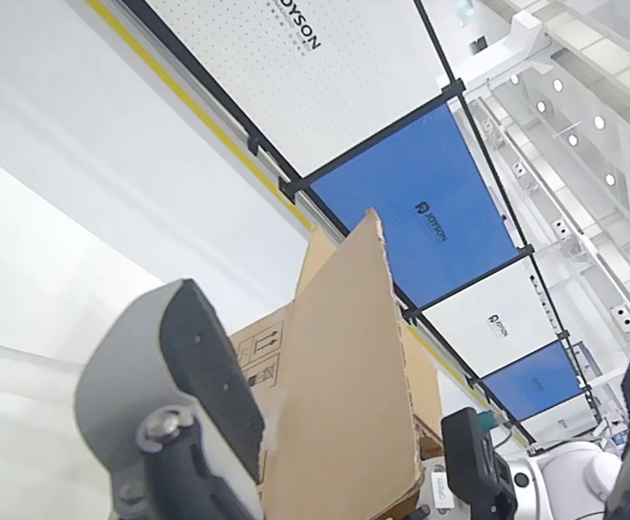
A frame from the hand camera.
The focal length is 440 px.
Question: depth from camera for point x=164, y=250
Reply in plain English.
Answer: From the lens, point x=164, y=250 is about 1.59 m away.

Question: Depth reading at point x=197, y=355? Reply in plain English.
Answer: Along the camera's viewing axis, point x=197, y=355 is 0.11 m out.

Question: Give the 3D distance separating point x=335, y=66 and point x=219, y=519. Reply in plain English.
Answer: Taking depth into account, point x=335, y=66 and point x=219, y=519 are 2.39 m apart.

Question: which is nearer, point x=219, y=519 or point x=537, y=313
Reply in plain English.
Answer: Comparing how far point x=219, y=519 and point x=537, y=313 are from the camera, the nearer is point x=219, y=519.

Question: point x=335, y=66 vs point x=116, y=180, which is further away
Reply in plain English.
Answer: From the camera's viewpoint, the farther of point x=335, y=66 and point x=116, y=180 is point x=335, y=66.

Question: How far is point x=164, y=250 located from point x=537, y=313? Reply in plain English.
Answer: Point x=537, y=313 lies at a distance from point x=164, y=250 of about 3.07 m.

Question: Work out how far point x=16, y=12 is from the camera's viewpoint. Reply in plain English.
Answer: In camera coordinates, point x=16, y=12 has a depth of 1.59 m.

Question: Length of the straight line joining point x=16, y=12 and point x=116, y=180? Reply in plain English.
Answer: Point x=16, y=12 and point x=116, y=180 sit about 0.59 m from each other.

